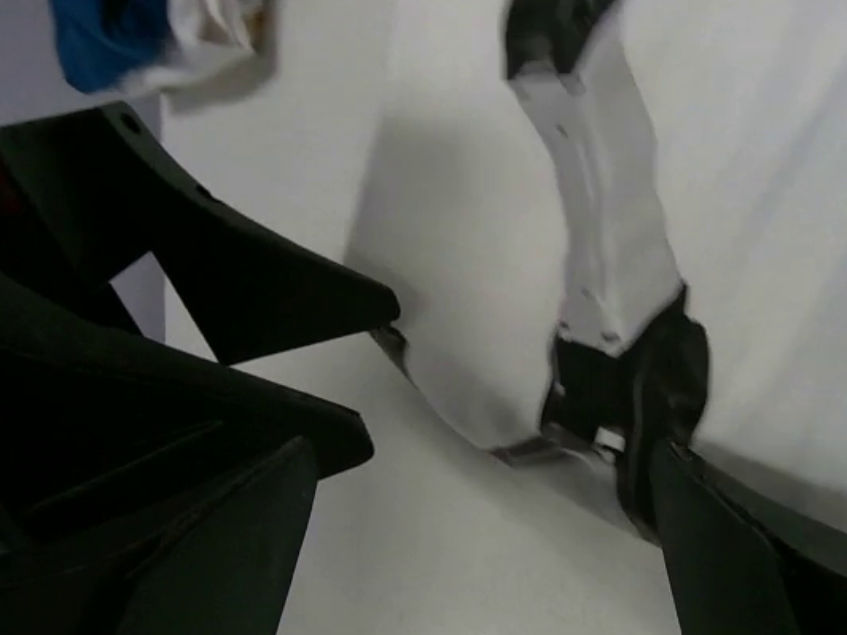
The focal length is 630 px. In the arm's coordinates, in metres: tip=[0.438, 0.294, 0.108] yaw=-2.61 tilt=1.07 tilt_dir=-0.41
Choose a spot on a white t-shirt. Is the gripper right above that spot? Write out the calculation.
White t-shirt: at (844, 214)
Spot straight below the gripper: (686, 414)
Error right in the image: about 0.048 m
Error up in the image: about 0.061 m
Image right, in the arm's axes = (cos(yaw), sin(yaw)) = (cos(-2.61), sin(-2.61)) = (-0.862, -0.507)
Image up, in the arm's axes = (-sin(yaw), cos(yaw)) = (0.507, -0.862)
Move = error right * image right + error up * image up = 0.048 * (-0.862, -0.507) + 0.061 * (0.507, -0.862) = (-0.010, -0.077) m
New position = tip + move = (0.438, 0.294) + (-0.010, -0.077) = (0.428, 0.217) m
Length of the move = sqrt((-0.010)^2 + (-0.077)^2) = 0.078 m
Lined up (within 0.02 m)? 0.078 >= 0.02, so no
